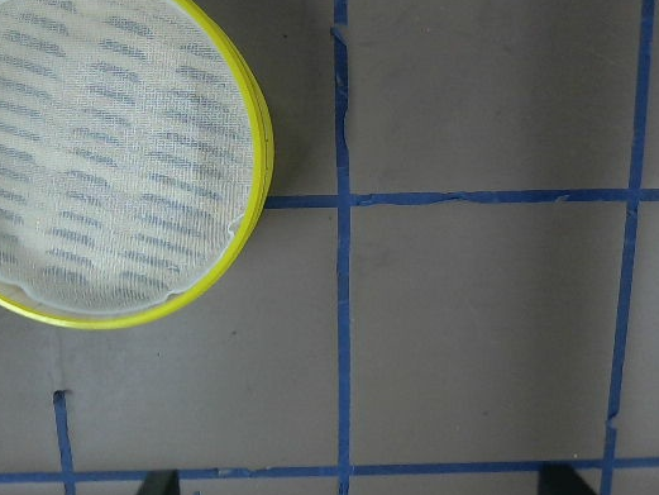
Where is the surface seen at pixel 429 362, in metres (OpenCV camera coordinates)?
(0.085, 0.098, 0.499)

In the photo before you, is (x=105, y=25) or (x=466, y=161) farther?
(x=466, y=161)

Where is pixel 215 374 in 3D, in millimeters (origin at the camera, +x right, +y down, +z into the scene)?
(-97, 108, 494)

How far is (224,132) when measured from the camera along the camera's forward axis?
37.4cm

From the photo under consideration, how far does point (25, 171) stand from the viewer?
1.233ft

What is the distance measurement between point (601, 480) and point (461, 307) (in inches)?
8.19

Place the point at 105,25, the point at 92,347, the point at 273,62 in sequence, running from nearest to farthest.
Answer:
the point at 105,25
the point at 273,62
the point at 92,347

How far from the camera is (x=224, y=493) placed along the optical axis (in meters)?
0.512

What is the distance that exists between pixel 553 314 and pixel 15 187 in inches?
16.52

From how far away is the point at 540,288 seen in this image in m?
0.493

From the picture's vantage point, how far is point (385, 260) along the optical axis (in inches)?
19.04

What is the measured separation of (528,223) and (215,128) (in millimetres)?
264

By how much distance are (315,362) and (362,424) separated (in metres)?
0.070

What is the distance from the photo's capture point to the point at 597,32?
0.461 metres

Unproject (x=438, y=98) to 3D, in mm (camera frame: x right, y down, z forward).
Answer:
(84, -116, 464)

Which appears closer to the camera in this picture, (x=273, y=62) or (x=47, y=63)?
(x=47, y=63)

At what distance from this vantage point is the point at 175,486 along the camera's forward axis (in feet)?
0.449

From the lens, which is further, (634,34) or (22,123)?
(634,34)

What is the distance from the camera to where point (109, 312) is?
0.384 meters

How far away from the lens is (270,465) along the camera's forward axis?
509 mm

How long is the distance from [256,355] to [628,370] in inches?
12.51

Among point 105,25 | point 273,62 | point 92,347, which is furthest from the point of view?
point 92,347

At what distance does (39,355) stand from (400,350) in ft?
0.998
